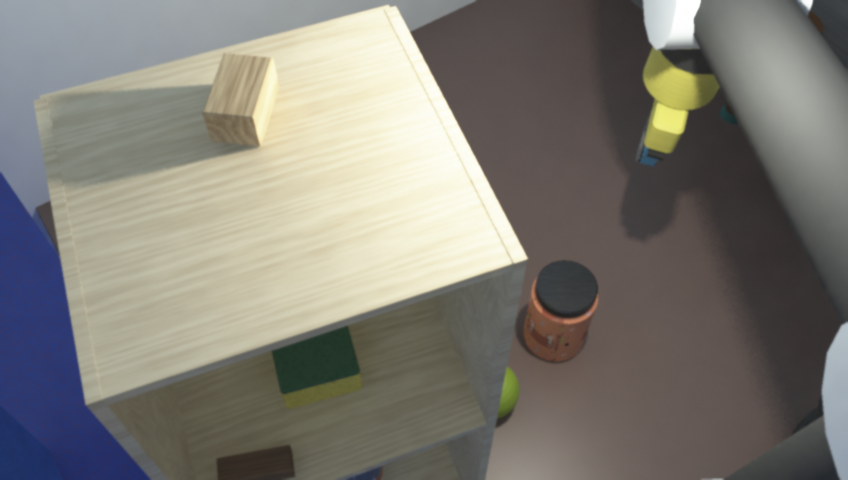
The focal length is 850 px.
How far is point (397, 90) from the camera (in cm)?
57.4
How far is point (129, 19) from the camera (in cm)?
103.7
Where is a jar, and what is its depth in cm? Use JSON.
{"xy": [560, 310], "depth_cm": 94.0}
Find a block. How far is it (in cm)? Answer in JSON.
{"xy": [241, 99], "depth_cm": 53.2}
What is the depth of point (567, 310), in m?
0.94
